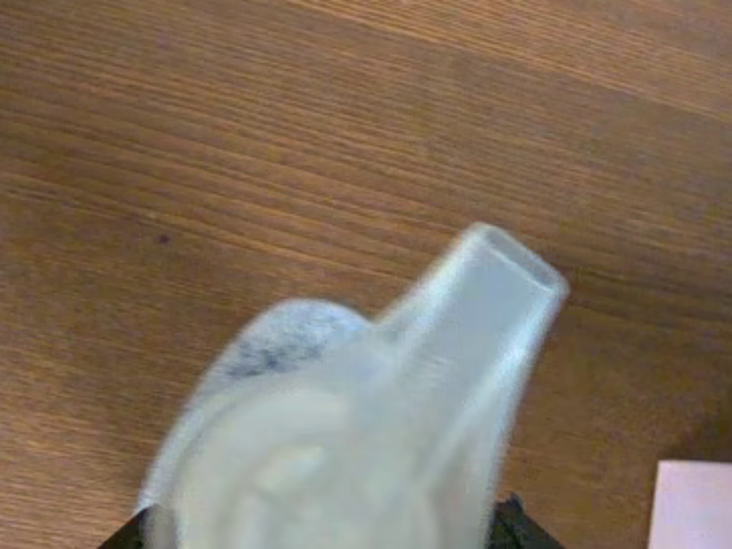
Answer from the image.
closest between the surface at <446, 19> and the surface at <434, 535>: the surface at <434, 535>
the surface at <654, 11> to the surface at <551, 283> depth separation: 4 centimetres
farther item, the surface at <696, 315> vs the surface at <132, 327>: the surface at <696, 315>
